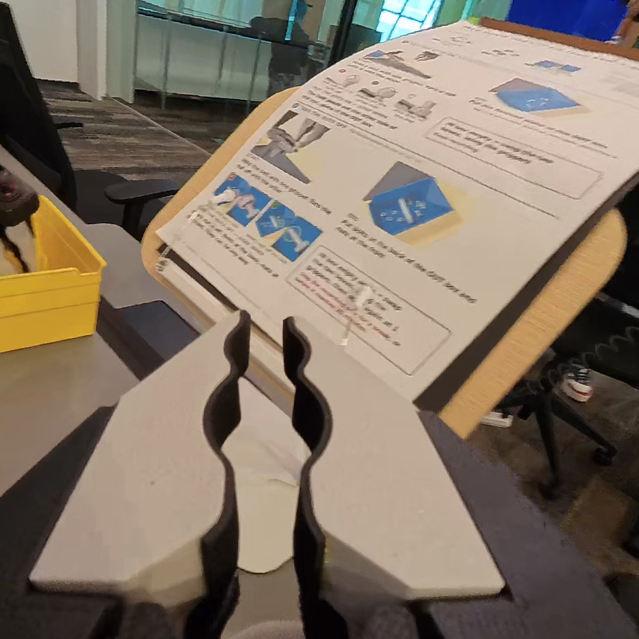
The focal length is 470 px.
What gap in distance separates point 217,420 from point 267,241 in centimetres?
31.8

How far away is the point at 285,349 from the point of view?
0.128m

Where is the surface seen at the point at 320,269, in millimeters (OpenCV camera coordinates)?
(-3, -35, 371)

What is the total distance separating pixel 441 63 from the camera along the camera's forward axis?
1.544 feet

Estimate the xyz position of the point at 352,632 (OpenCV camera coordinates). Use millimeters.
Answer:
(5, 54, 77)

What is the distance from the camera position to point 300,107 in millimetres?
460

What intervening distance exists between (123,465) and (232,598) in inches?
13.00

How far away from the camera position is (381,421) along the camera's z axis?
9.2cm

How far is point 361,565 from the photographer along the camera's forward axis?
2.54 inches

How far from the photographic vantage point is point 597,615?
62mm

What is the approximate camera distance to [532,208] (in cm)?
34.3

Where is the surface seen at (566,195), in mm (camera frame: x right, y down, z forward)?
(158, -77, 341)

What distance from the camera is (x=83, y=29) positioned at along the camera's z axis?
15.386 ft

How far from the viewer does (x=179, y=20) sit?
5.052 m
